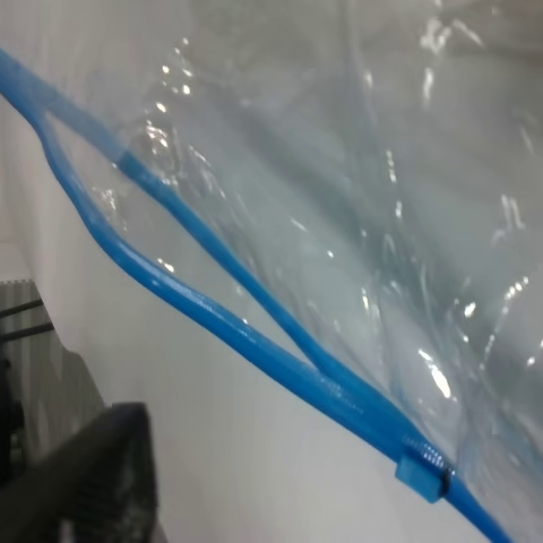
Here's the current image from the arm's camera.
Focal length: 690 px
Operator: Gripper needs to go left or right to reach the small blue slider at pixel <421, 476>?
Robot: right
Operator: How far must I push the gripper forward so the fingertips line up with the small blue slider at pixel <421, 476>, in inches? Leave out the unit.
Robot: 0.6
